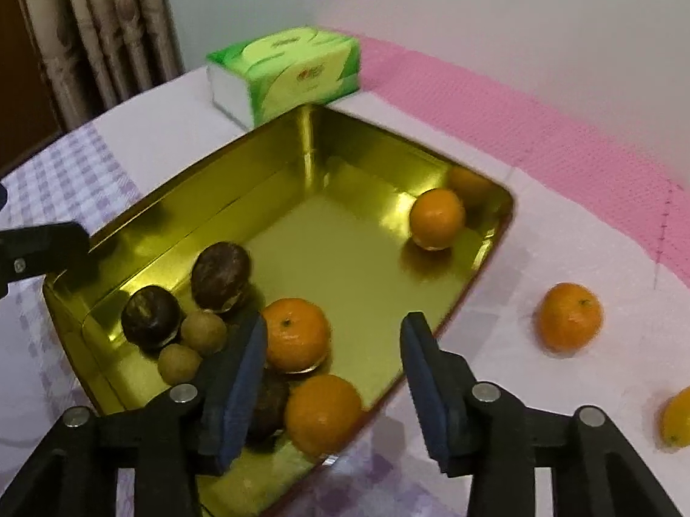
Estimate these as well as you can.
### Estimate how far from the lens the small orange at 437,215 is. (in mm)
217

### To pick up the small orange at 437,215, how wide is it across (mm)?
35

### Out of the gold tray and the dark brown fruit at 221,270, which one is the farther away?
gold tray

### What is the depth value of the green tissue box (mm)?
303

